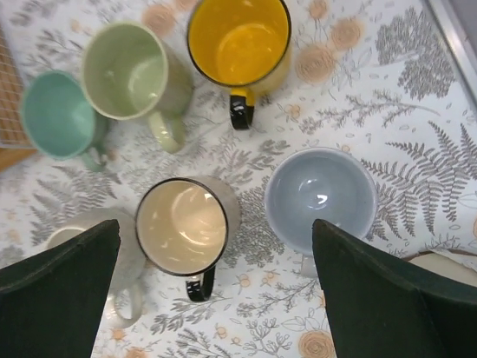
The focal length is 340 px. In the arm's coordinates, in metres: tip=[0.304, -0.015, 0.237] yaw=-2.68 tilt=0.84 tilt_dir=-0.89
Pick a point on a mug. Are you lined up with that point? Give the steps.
Mug: at (239, 24)
Where the gripper would land if lowered straight down: (266, 187)
Gap right in the picture ≈ -0.026 m
Gap up in the picture ≈ 0.167 m
Picture right, in the arm's axes = (cos(yaw), sin(yaw)) = (cos(-2.68), sin(-2.68)) = (-0.895, -0.445)
Picture up, in the arm's axes = (-sin(yaw), cos(yaw)) = (0.445, -0.895)
Move = gap right × picture right + gap up × picture up = -0.026 × (-0.895, -0.445) + 0.167 × (0.445, -0.895) = (0.098, -0.138) m
Target = tip + move = (0.304, -0.015) + (0.098, -0.138) = (0.402, -0.153) m
Distance to move = √(0.098² + (-0.138)²) = 0.169 m
Lined up (within 0.02 m)? 0.169 ≥ 0.02, so no
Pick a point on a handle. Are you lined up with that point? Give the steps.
Handle: at (172, 142)
Where the gripper would land if lowered straight down: (266, 187)
Gap right in the picture ≈ -0.079 m
Gap up in the picture ≈ 0.046 m
Picture right, in the arm's axes = (cos(yaw), sin(yaw)) = (cos(-2.68), sin(-2.68)) = (-0.895, -0.445)
Picture up, in the arm's axes = (-sin(yaw), cos(yaw)) = (0.445, -0.895)
Move = gap right × picture right + gap up × picture up = -0.079 × (-0.895, -0.445) + 0.046 × (0.445, -0.895) = (0.091, -0.006) m
Target = tip + move = (0.304, -0.015) + (0.091, -0.006) = (0.395, -0.021) m
Distance to move = √(0.091² + (-0.006)²) = 0.091 m
Lined up (within 0.02 m)? 0.091 ≥ 0.02, so no
